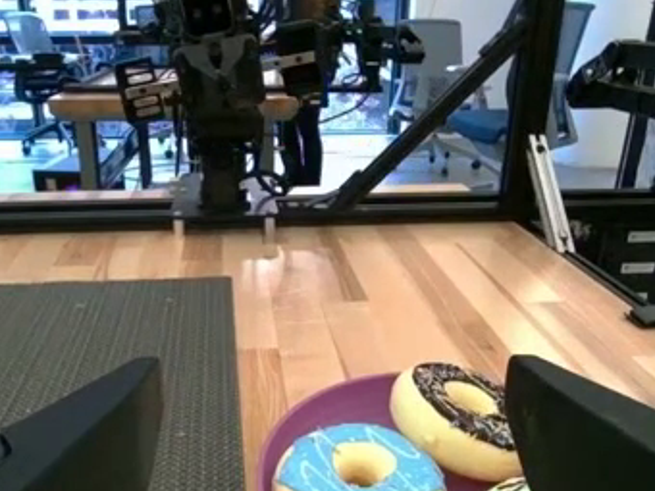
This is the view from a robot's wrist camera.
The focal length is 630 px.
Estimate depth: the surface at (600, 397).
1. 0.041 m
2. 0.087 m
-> 2
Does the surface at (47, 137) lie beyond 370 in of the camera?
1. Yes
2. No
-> 2
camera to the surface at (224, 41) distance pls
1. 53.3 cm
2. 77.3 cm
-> 1
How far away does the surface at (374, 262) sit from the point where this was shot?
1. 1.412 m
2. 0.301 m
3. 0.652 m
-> 3
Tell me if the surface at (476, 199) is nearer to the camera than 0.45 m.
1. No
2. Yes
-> 1
